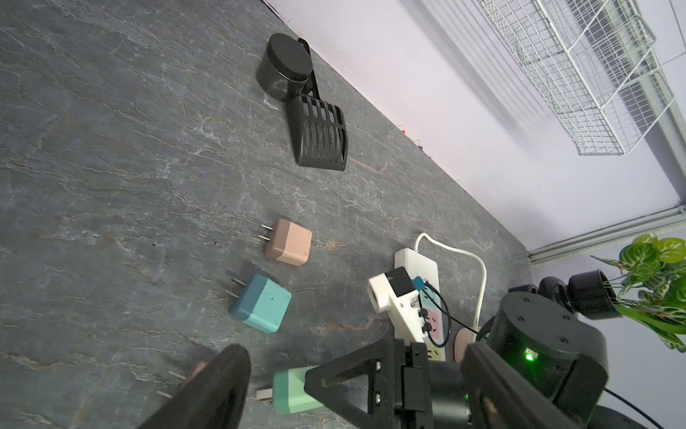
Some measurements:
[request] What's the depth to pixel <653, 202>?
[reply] Maybe 62.7 centimeters.
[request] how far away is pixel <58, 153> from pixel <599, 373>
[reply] Roughly 43.2 centimeters in a straight line.
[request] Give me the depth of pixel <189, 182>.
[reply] Maybe 28.0 centimeters.
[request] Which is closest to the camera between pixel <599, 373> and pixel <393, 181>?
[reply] Pixel <599, 373> is nearer the lens.
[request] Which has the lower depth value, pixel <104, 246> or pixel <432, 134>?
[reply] Pixel <104, 246>.
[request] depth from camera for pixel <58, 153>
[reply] Roughly 22.9 centimeters from the viewpoint.
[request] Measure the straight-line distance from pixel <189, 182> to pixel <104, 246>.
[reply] approx 8.9 centimeters
